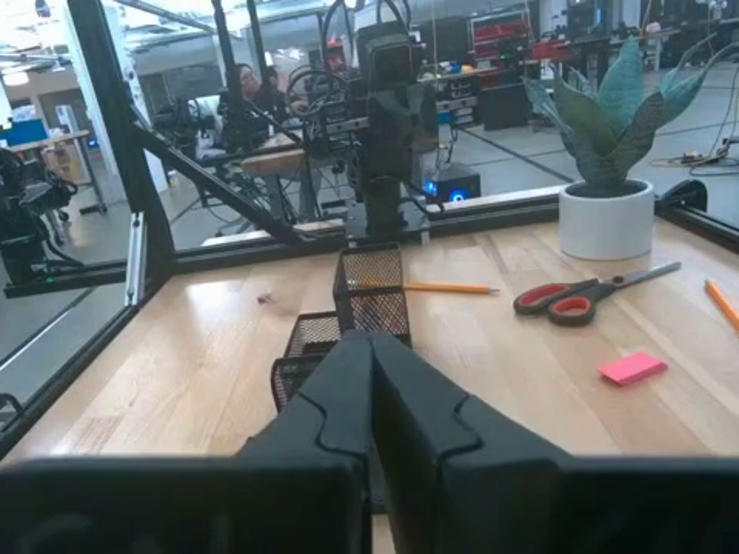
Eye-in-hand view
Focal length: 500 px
**Estimate how far from the lens pixel x=716, y=106 is. Answer in feet.**
14.7

**How far into the scene is pixel x=17, y=90, counting from the camera in feet?**
13.0

**Length of the straight line joining pixel x=716, y=106 and pixel x=285, y=439 in feet?**
18.0

**How far back from the lens is pixel x=712, y=96 in feet?**
15.3

**Can you tell me whether pixel x=684, y=160 or pixel x=285, y=439 is closer to the camera?**
pixel x=285, y=439

**Estimate how far from the lens pixel x=14, y=331 is. Answer in feet.**
9.3

